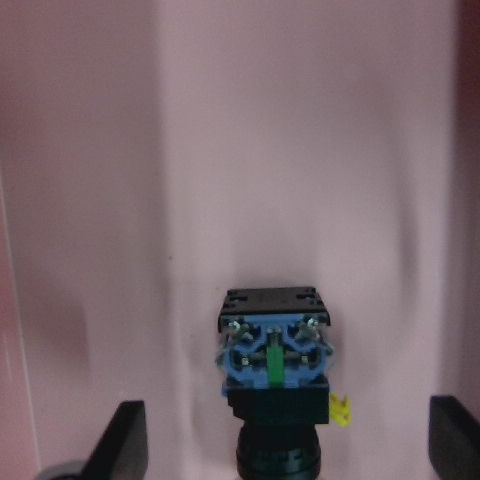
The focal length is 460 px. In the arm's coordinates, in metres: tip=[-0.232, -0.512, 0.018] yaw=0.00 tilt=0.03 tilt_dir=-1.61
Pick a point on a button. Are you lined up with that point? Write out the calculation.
Button: at (274, 370)
Spot straight below the gripper: (284, 408)
Offset right in the picture: about -0.004 m
Offset up in the picture: about 0.020 m
Picture right, in the arm's axes = (cos(yaw), sin(yaw)) = (cos(0.00), sin(0.00)) = (1.000, 0.000)
Picture up, in the arm's axes = (-sin(yaw), cos(yaw)) = (0.000, 1.000)
Move = offset right * picture right + offset up * picture up = -0.004 * (1.000, 0.000) + 0.020 * (0.000, 1.000) = (-0.004, 0.020) m
Target = tip + move = (-0.232, -0.512) + (-0.004, 0.020) = (-0.236, -0.492) m
Length of the move = sqrt((-0.004)^2 + 0.020^2) = 0.02040 m
Lined up (within 0.02 m)? 0.02040 >= 0.02, so no
